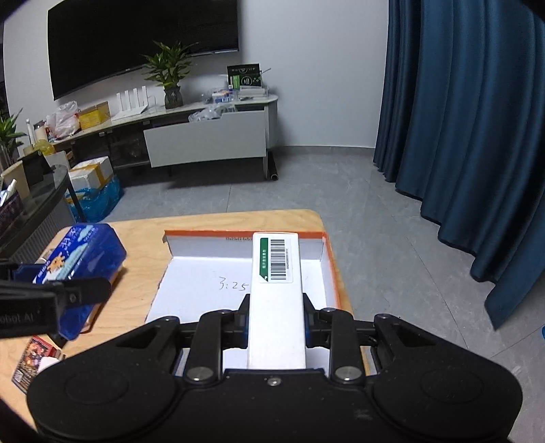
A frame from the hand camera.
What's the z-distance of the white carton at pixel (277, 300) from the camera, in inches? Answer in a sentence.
In camera coordinates, the white carton at pixel (277, 300) has a depth of 3.9 inches.
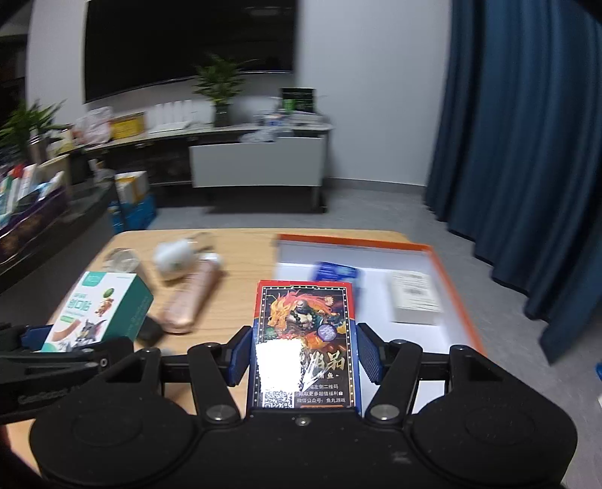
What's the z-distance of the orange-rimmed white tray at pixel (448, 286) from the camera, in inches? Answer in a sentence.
In camera coordinates, the orange-rimmed white tray at pixel (448, 286) has a depth of 12.6 inches.
